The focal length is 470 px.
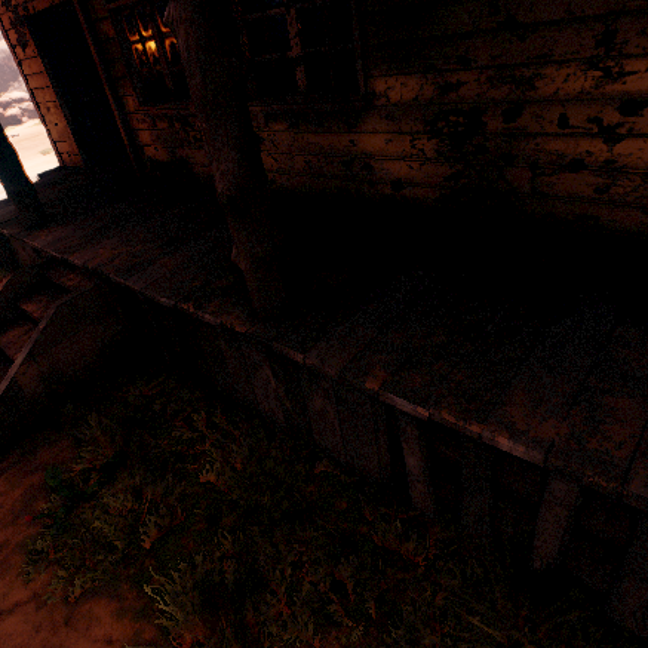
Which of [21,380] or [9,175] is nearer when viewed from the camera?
[21,380]

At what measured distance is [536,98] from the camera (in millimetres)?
3060

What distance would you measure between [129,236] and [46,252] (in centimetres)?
101

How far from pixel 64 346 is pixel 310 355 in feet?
8.22

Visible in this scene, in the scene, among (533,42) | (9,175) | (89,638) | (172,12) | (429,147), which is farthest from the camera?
(9,175)

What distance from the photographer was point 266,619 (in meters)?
2.57

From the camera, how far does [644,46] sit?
2629 millimetres

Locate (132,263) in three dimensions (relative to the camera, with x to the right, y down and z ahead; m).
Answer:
(-1.72, -0.55, 4.05)

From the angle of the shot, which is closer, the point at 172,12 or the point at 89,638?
the point at 172,12

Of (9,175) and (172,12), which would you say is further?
(9,175)

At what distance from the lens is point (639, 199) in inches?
120

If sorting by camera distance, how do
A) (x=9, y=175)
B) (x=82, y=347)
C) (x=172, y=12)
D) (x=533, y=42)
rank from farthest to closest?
(x=9, y=175) → (x=82, y=347) → (x=533, y=42) → (x=172, y=12)

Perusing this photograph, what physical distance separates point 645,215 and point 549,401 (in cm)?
168

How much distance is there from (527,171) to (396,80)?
1.16 meters

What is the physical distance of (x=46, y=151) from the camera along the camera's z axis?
571 inches

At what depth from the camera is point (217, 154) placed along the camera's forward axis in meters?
2.38

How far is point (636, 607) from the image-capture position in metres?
2.22

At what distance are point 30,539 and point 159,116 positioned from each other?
4639 mm

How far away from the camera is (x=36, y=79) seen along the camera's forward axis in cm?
697

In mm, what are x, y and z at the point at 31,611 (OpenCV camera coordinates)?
(-1734, 1682, 2730)

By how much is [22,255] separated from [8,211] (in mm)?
906

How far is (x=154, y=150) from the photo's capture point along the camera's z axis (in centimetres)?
600

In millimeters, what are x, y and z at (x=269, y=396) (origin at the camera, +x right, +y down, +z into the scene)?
(-417, 507, 3417)
